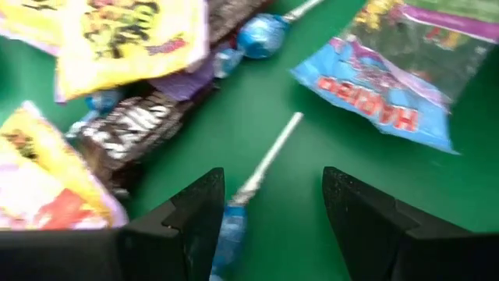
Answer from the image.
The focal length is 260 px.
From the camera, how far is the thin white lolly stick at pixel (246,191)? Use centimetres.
12 centimetres.
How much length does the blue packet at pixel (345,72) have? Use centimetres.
7 centimetres.
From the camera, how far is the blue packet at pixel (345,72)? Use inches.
5 inches.
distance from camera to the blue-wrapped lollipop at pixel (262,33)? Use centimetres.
12 centimetres.
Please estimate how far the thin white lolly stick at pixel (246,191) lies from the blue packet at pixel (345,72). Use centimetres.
7 centimetres.
